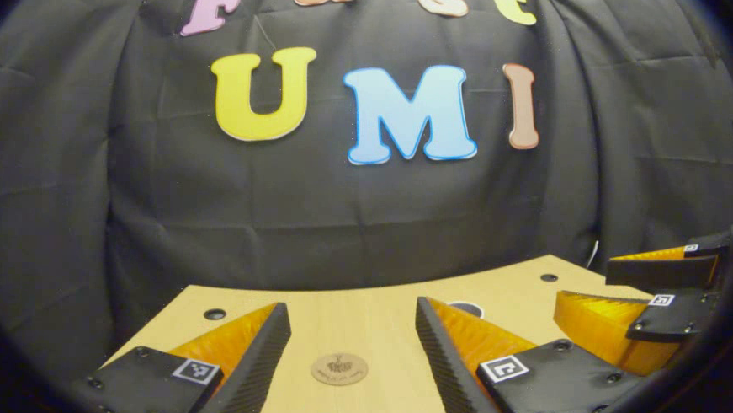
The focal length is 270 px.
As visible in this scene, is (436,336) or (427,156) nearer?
(436,336)

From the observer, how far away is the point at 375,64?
30.96 inches

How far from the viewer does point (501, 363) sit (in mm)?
74

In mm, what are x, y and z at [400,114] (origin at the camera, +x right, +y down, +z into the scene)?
(111, -330, 807)

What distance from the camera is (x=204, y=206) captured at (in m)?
0.797

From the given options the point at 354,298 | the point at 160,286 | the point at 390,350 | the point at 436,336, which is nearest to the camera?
the point at 436,336

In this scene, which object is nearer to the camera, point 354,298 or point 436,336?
point 436,336

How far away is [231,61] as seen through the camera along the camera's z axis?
28.55 inches

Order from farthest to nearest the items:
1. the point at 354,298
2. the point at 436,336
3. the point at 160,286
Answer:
the point at 160,286
the point at 354,298
the point at 436,336

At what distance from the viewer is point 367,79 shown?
2.558 feet

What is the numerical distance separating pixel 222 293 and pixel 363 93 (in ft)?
2.713

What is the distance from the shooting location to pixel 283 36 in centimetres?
73.8

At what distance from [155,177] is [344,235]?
0.733 meters

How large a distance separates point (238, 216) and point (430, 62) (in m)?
0.889

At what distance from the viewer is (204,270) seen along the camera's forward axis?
0.824 m

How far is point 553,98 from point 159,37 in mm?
1654

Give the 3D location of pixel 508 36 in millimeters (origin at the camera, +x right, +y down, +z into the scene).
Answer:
(608, -762, 781)

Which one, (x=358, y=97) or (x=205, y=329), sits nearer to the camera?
(x=205, y=329)

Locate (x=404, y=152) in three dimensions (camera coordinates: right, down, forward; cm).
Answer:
(12.2, -19.0, 83.3)

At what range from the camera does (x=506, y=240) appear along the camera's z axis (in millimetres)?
926

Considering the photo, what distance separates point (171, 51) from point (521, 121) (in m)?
1.377

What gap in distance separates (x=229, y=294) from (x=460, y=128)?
3.072 feet

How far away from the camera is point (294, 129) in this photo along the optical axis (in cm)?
79.7
